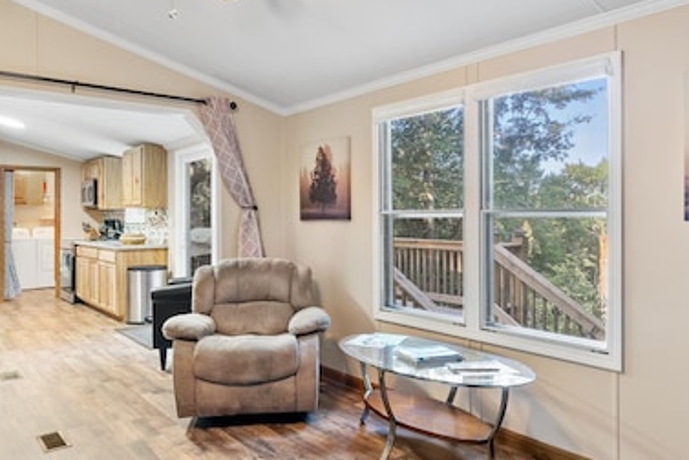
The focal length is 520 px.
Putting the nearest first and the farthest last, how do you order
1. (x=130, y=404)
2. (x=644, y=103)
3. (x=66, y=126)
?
(x=644, y=103)
(x=130, y=404)
(x=66, y=126)

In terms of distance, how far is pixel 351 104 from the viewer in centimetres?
418

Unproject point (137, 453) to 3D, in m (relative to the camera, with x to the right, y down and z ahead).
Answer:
(-1.17, 1.27, 2.97)

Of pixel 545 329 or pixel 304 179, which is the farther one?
pixel 304 179

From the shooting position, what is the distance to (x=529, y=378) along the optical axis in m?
2.59

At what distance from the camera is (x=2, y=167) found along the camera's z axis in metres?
8.15

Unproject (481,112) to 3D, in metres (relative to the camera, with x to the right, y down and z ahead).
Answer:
(0.87, -0.75, 3.25)

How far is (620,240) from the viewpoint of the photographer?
2574mm

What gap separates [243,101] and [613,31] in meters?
3.07

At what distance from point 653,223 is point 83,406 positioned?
3.79 m

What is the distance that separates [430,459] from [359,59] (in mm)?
2602

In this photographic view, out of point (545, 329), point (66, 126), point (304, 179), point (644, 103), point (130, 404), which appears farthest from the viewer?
point (66, 126)

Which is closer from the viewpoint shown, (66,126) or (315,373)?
(315,373)

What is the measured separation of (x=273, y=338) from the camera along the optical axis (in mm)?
3459

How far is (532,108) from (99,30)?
10.3 ft

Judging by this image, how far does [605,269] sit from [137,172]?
243 inches

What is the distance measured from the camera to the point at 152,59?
4132 millimetres

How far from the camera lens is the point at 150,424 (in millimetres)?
3377

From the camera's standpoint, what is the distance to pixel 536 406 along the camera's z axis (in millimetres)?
2907

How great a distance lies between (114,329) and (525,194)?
16.6ft

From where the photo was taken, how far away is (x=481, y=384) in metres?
2.49

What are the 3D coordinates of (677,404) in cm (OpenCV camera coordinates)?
(154, 80, 240)

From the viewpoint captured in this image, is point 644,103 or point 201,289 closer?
point 644,103
